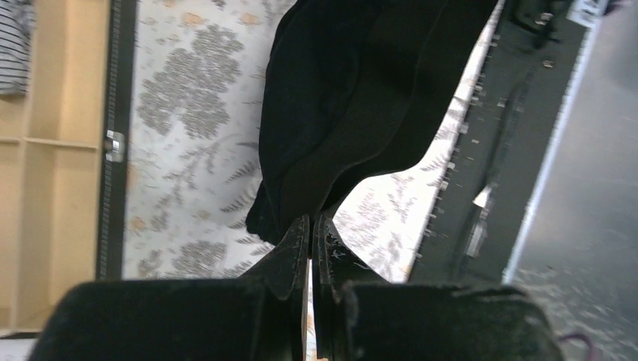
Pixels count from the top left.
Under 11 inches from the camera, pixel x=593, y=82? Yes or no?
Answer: No
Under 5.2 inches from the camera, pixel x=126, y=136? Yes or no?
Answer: No
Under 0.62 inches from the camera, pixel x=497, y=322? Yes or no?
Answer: No
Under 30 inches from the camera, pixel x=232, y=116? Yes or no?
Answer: Yes
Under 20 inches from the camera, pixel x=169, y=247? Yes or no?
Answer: Yes
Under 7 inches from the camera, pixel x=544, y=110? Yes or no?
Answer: No
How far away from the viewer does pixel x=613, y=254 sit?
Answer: 16.8 inches
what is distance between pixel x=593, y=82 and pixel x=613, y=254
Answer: 9.0 inches
